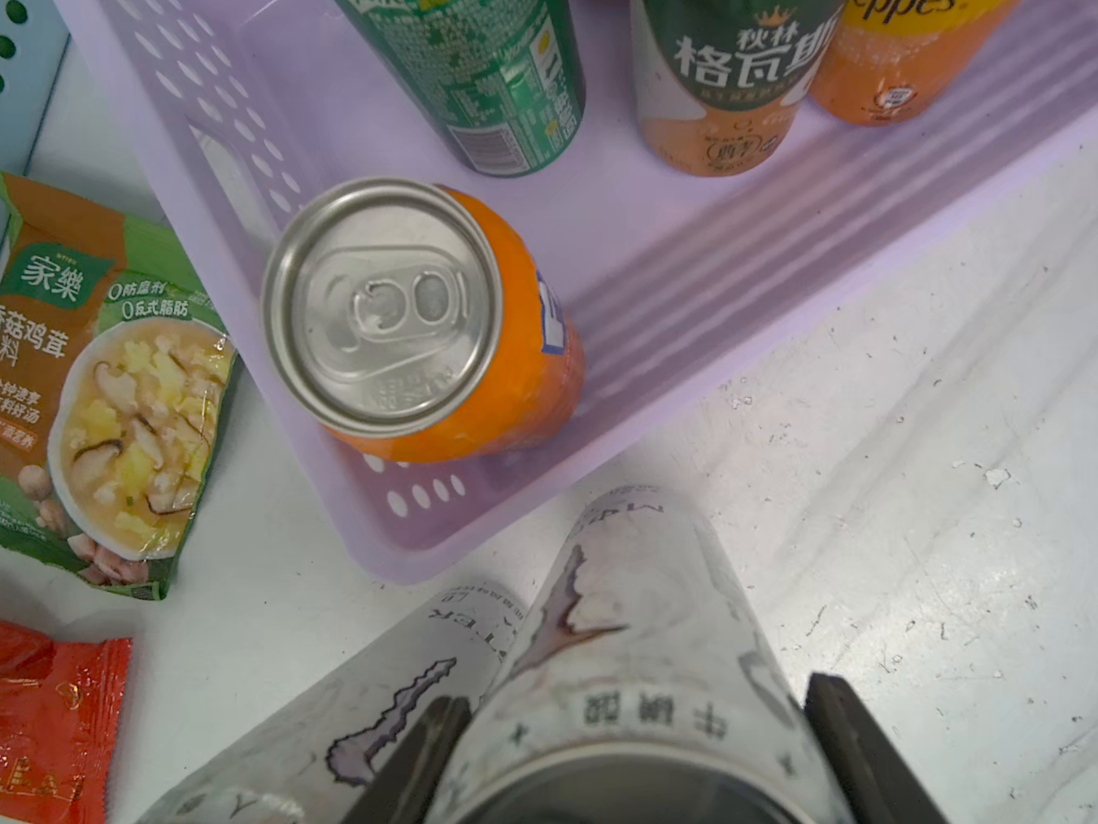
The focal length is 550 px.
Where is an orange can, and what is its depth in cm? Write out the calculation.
Pixel: (422, 337)
Edges: (299, 398), (531, 259)
Span in pixels = √((531 − 299)² + (398 − 259)²) = 270 px
Actual span ≈ 5.9 cm
Distance = focal length × actual span / span in pixels = 550 × 5.9 / 270 = 12.0 cm
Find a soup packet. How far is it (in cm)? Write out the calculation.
Pixel: (85, 435)
Edges: (44, 560), (124, 216)
Span in pixels = √((124 − 44)² + (560 − 216)²) = 353 px
Actual span ≈ 14.5 cm
Distance = focal length × actual span / span in pixels = 550 × 14.5 / 353 = 22.6 cm
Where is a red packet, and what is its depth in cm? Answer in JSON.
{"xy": [4, 720], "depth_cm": 22.8}
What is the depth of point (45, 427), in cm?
23.5
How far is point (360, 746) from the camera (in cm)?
11.7
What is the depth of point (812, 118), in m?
0.223
